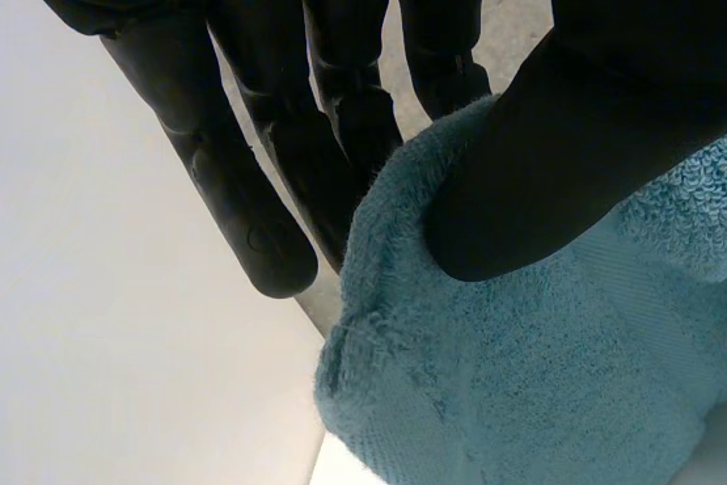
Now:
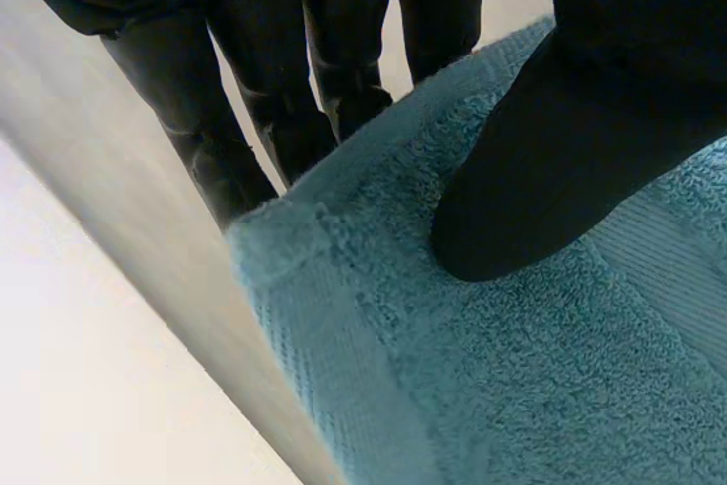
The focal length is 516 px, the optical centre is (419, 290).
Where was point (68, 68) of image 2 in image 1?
out of view
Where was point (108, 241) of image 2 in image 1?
out of view
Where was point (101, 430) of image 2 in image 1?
out of view
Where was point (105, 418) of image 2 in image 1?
out of view
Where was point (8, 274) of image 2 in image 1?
out of view
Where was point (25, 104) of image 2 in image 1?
out of view
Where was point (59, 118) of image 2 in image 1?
out of view
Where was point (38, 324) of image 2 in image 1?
out of view
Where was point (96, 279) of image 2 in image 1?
out of view
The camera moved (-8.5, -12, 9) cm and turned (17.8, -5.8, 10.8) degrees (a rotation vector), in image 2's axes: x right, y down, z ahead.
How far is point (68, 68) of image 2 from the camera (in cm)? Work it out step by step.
Match in image 1: out of view, so can't triangulate
Depth ≈ 59.1 cm
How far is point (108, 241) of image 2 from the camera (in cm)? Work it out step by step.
Match in image 1: out of view, so can't triangulate
Depth ≈ 58.4 cm
